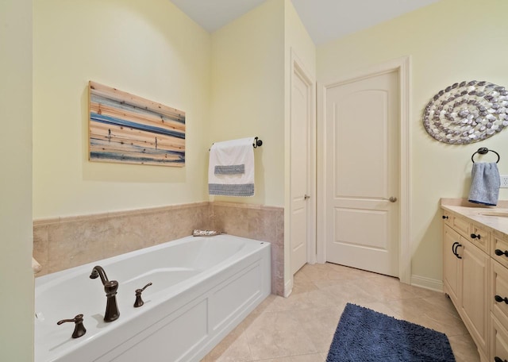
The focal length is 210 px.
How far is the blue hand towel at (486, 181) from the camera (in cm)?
170.6
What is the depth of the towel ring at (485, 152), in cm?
178.0
